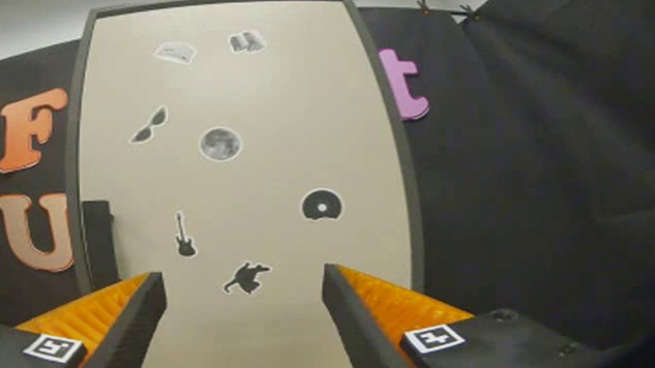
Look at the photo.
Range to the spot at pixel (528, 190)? It's about 876 millimetres away.
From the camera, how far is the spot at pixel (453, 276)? That's 917 millimetres.
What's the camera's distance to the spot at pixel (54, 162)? Around 742 millimetres.
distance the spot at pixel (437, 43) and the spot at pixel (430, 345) Around 1128 millimetres, point to point.
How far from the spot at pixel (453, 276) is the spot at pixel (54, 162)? Roughly 1224 millimetres in a straight line.
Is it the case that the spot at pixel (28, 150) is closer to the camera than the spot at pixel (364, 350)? No
